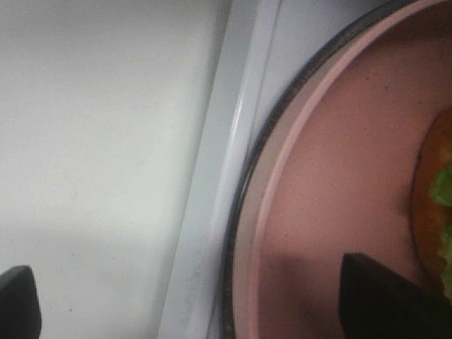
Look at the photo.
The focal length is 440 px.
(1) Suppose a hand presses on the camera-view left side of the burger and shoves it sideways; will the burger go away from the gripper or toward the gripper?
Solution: Away from the gripper.
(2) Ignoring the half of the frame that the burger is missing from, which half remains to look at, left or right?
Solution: Right.
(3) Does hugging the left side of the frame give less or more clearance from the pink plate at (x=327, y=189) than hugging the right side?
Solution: More.
